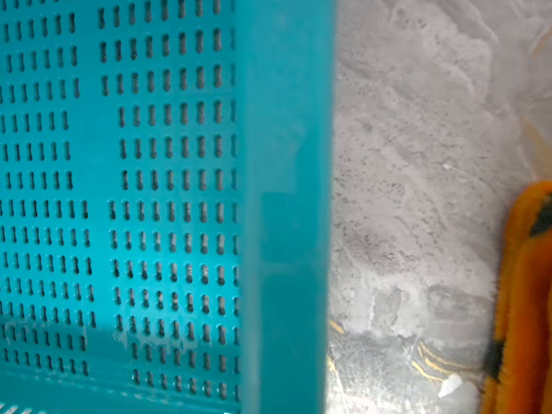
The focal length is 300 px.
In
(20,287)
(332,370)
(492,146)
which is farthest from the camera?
(20,287)

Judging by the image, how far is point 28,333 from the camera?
0.539 ft

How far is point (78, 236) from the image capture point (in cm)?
15.2

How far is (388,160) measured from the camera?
0.132m

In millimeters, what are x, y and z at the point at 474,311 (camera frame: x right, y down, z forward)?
(86, 43, 127)

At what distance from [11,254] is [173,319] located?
99 millimetres

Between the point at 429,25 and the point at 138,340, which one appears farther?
the point at 138,340

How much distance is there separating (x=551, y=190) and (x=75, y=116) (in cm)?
20.0

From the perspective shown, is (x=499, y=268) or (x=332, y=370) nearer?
(x=499, y=268)

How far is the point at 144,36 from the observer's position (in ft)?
0.442

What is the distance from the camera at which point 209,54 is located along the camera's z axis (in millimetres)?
127

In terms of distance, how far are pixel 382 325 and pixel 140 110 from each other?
143mm

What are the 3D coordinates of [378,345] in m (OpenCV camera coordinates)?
(0.048, 0.061, 0.138)

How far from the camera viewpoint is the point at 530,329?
0.336 ft

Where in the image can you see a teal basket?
[284,146]

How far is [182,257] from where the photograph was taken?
0.453 ft

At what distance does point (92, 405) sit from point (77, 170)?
0.107 meters

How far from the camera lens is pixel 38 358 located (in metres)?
0.167
